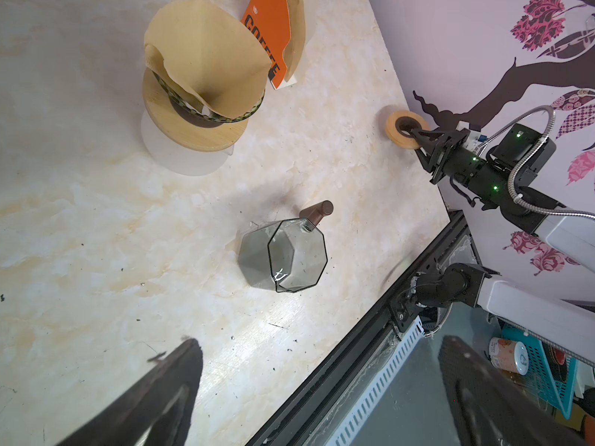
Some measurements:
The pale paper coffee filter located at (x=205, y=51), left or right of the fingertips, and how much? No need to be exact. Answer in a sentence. Measured left/right from the fingertips, the pale paper coffee filter located at (x=205, y=51) sits 11 centimeters left.
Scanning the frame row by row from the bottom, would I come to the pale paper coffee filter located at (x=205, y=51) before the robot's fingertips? No.
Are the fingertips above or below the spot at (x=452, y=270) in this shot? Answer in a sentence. The fingertips appear below the spot at (x=452, y=270) in the shot.
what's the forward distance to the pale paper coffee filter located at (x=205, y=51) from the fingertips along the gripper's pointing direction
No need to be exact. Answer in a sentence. The remaining forward travel before the fingers are even with the pale paper coffee filter located at (x=205, y=51) is 22 centimeters.
